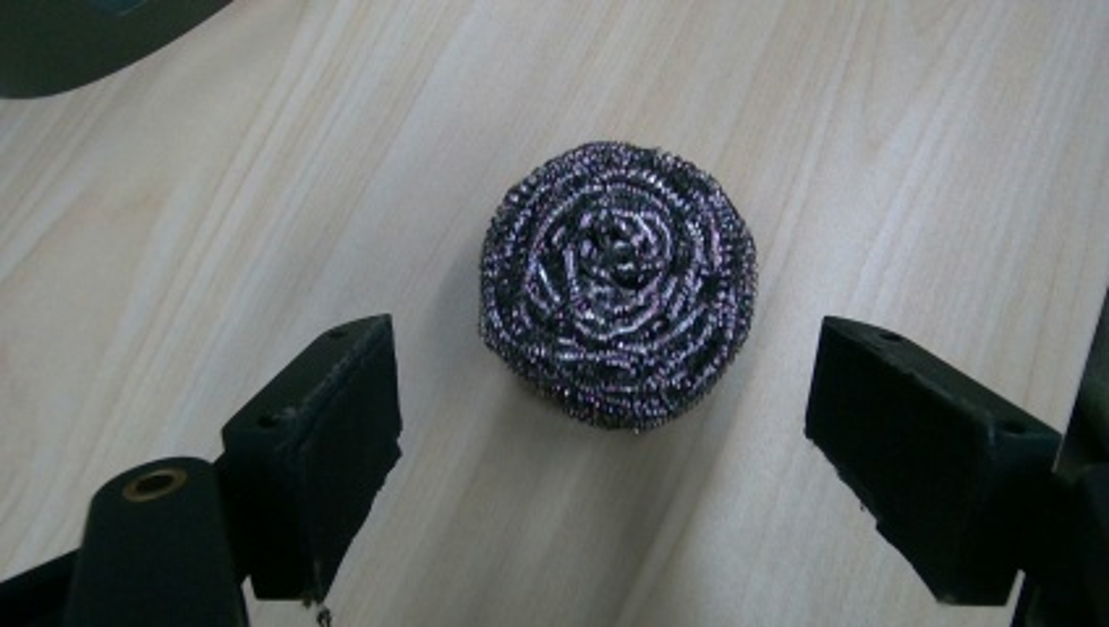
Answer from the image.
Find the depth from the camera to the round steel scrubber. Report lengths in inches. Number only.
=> 4.3
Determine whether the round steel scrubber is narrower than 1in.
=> no
